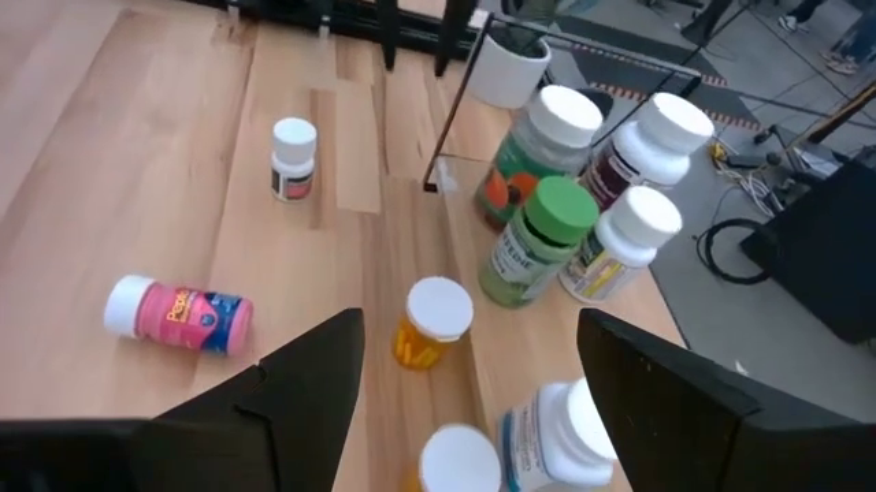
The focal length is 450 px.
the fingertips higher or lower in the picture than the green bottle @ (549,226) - Lower
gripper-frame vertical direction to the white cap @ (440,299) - Down
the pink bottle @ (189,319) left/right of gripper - Left
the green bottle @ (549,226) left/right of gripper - Right
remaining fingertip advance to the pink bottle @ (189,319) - 14.0 centimetres
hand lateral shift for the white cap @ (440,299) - Left 0.8 centimetres
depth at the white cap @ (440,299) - 29.5 centimetres
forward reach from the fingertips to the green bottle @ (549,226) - 16.4 centimetres
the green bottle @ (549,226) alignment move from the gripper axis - Right 5.9 centimetres / down 2.7 centimetres
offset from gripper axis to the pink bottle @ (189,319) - Left 16.0 centimetres / down 7.8 centimetres
